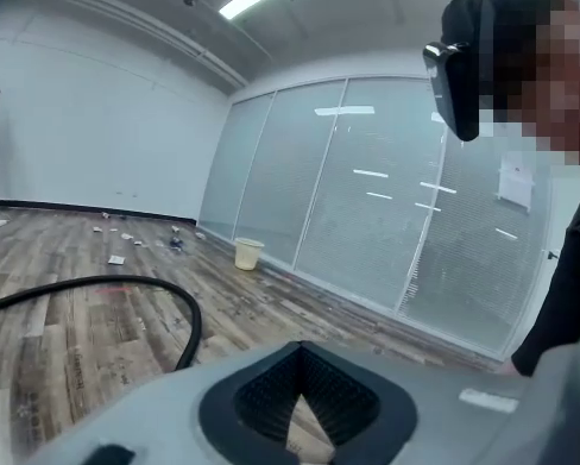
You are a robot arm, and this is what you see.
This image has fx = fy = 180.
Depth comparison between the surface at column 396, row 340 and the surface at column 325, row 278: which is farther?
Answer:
the surface at column 325, row 278
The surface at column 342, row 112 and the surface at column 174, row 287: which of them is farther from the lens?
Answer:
the surface at column 342, row 112
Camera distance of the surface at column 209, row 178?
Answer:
roughly 9.7ft
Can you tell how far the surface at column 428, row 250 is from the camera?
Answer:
roughly 3.9ft
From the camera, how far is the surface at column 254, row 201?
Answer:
roughly 7.4ft
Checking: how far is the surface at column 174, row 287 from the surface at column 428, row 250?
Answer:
roughly 5.7ft
